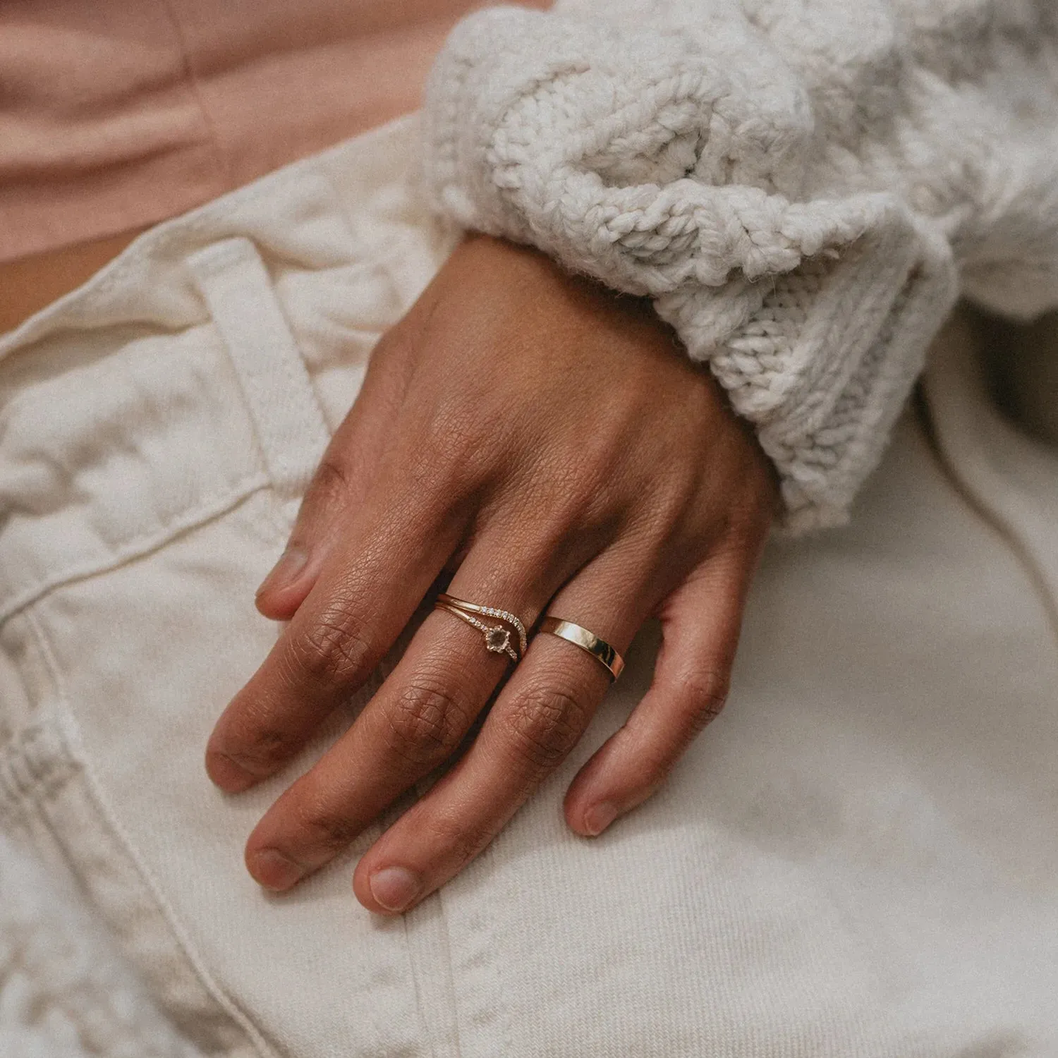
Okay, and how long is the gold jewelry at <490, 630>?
1.9 cm
